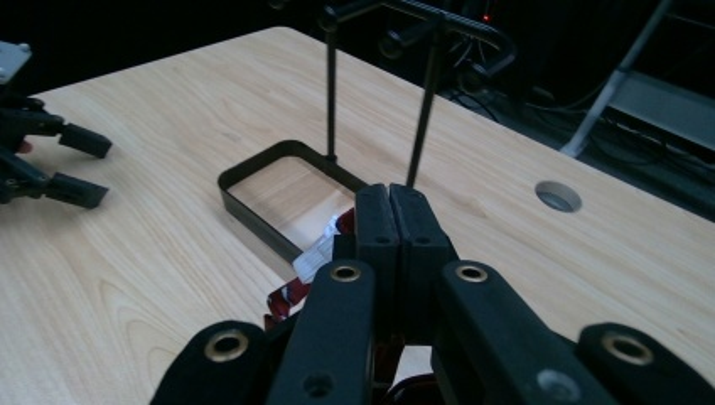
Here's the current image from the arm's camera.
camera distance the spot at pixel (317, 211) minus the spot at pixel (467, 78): 0.177 m.
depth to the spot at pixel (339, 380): 0.048 m.
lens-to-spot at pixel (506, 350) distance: 0.053 m.
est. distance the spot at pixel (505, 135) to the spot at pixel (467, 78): 0.342 m.
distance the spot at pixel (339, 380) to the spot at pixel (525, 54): 1.715 m.
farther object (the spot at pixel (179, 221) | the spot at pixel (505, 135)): The spot at pixel (505, 135).
